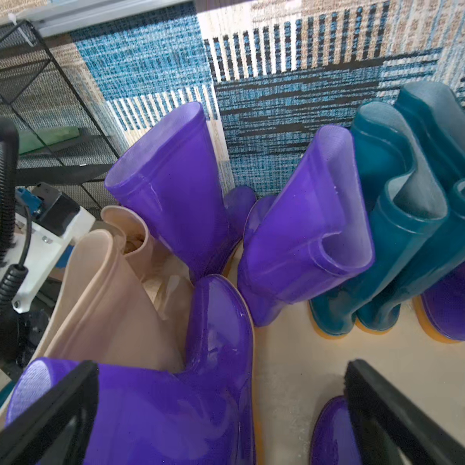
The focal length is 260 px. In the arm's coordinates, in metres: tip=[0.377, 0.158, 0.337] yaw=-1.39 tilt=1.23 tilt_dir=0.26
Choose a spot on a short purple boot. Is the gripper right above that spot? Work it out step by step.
Short purple boot: pixel (161, 406)
Where the gripper would land: (278, 461)
Error right in the picture ≈ -0.077 m
Error up in the picture ≈ 0.018 m
Picture right, in the arm's axes = (cos(yaw), sin(yaw)) = (cos(-1.39), sin(-1.39)) = (0.180, -0.984)
Picture up, in the arm's axes = (-sin(yaw), cos(yaw)) = (0.984, 0.180)
Move = error right × picture right + error up × picture up = -0.077 × (0.180, -0.984) + 0.018 × (0.984, 0.180) = (0.004, 0.079) m
New position = tip + move = (0.377, 0.158) + (0.004, 0.079) = (0.381, 0.237) m
Length of the move = √(0.004² + 0.079²) = 0.079 m
Lined up (within 0.02 m)? 0.079 ≥ 0.02, so no
